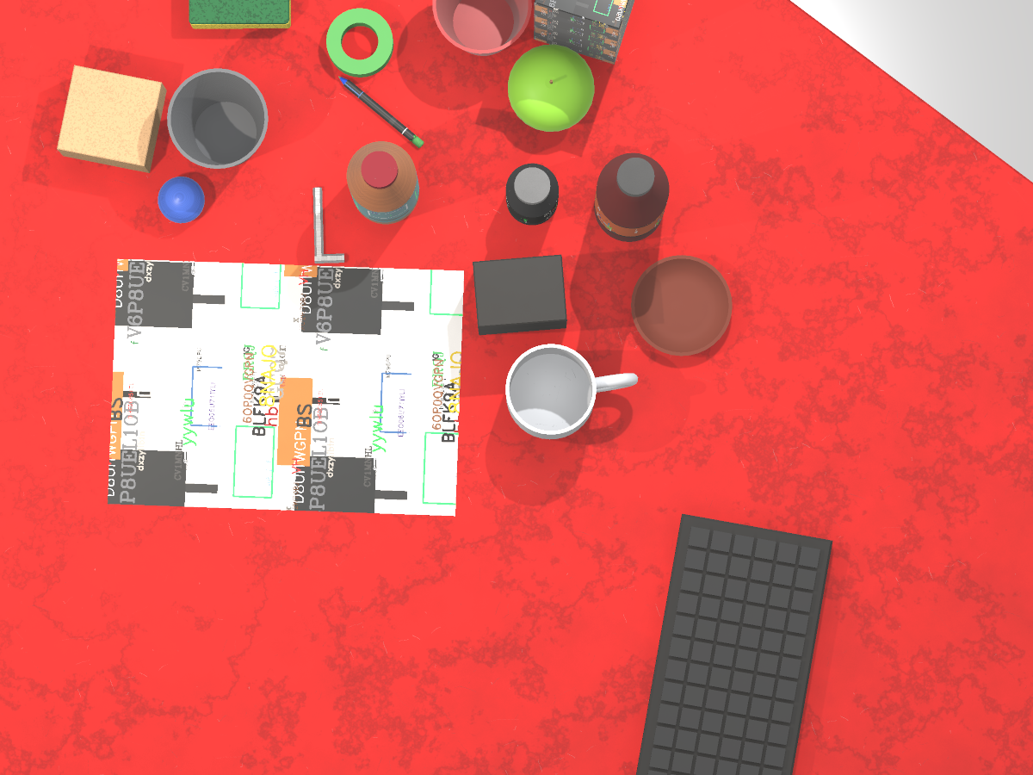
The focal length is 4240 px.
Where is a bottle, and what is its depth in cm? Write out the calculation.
Pixel: (631, 197)
Endpoints: (595, 190), (665, 204)
Span in pixels = √((665 - 595)² + (204 - 190)²) = 71 px
Actual span ≈ 5.9 cm
Depth = focal length · actual span / span in pixels = 4240 · 5.9 / 71 = 352.3 cm
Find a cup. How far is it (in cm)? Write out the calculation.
Pixel: (217, 118)
Endpoints: (182, 154), (252, 84)
Span in pixels = √((252 - 182)² + (154 - 84)²) = 99 px
Actual span ≈ 8.3 cm
Depth = focal length · actual span / span in pixels = 4240 · 8.3 / 99 = 355.5 cm
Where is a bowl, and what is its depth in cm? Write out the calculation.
Pixel: (681, 305)
Endpoints: (646, 269), (716, 340)
Span in pixels = √((716 - 646)² + (340 - 269)²) = 100 px
Actual span ≈ 8.5 cm
Depth = focal length · actual span / span in pixels = 4240 · 8.5 / 100 = 360.4 cm
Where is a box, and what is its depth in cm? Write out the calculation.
Pixel: (111, 119)
Endpoints: (64, 109), (159, 128)
Span in pixels = √((159 - 64)² + (128 - 109)²) = 97 px
Actual span ≈ 8.1 cm
Depth = focal length · actual span / span in pixels = 4240 · 8.1 / 97 = 354.1 cm
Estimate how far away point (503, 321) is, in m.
3.544
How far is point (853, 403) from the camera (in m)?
3.624
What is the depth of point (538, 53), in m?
3.586
